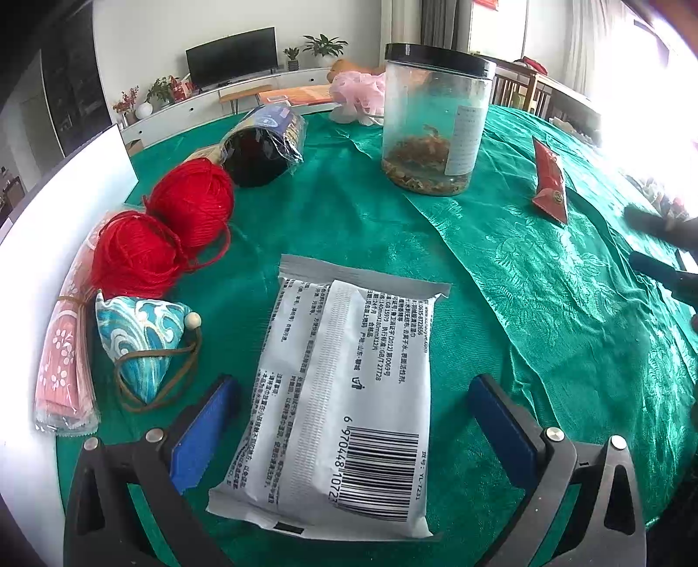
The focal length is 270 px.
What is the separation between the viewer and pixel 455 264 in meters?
0.14

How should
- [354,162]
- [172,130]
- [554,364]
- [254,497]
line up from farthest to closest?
[172,130], [354,162], [554,364], [254,497]

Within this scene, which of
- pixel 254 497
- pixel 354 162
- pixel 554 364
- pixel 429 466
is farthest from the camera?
pixel 354 162

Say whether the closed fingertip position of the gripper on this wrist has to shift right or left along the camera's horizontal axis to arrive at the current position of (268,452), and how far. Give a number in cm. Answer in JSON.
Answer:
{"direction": "left", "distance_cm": 2.7}

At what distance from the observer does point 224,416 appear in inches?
3.39

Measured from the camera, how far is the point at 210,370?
10.5cm

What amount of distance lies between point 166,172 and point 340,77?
0.782ft

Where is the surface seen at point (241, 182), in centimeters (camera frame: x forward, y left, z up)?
(18.9, 9.0, 9.4)

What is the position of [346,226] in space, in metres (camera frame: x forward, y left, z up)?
(0.159, 0.004, 0.044)

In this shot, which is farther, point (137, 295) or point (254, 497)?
point (137, 295)

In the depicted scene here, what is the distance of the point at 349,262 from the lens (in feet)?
0.47

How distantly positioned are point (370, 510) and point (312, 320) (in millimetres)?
69

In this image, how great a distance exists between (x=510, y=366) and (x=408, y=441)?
0.213 ft

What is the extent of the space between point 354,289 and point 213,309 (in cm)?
7.5

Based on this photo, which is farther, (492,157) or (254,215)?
(492,157)

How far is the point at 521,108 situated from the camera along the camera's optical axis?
4.041 ft

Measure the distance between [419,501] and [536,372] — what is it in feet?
0.27

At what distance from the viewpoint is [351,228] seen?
158 millimetres

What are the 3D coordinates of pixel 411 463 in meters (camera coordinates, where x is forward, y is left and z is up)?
(0.069, -0.017, -0.050)

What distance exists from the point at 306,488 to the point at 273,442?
0.02 meters

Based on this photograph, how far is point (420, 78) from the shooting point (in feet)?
0.39

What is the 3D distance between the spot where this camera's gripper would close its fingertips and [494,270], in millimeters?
96

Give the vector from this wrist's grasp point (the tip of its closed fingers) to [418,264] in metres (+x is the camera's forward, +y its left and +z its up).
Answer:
(0.010, -0.035, 0.053)

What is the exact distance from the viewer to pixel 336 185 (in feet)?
0.61

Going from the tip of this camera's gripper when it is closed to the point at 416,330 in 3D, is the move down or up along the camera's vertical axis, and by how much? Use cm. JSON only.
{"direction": "up", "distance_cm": 2.3}

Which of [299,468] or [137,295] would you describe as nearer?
[299,468]

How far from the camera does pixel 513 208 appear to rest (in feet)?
0.58
